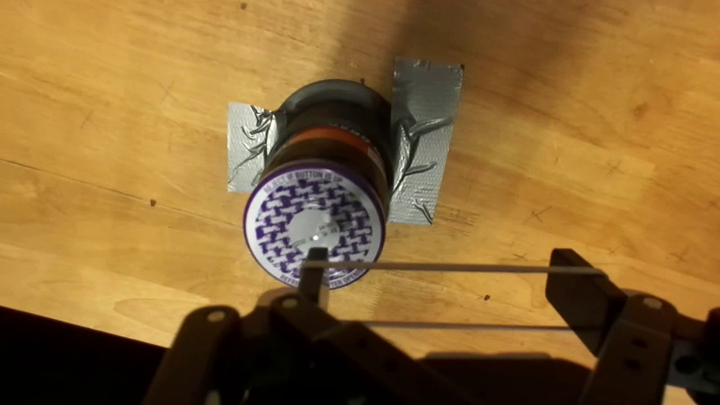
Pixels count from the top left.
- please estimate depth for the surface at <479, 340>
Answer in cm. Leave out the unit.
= 37.7
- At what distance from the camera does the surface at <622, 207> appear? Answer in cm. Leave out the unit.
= 32.3
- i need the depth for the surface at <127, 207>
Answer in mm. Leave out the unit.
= 332
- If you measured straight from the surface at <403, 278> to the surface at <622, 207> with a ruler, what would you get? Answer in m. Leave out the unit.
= 0.182
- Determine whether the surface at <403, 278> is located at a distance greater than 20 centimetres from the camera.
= yep
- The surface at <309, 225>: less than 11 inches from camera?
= yep
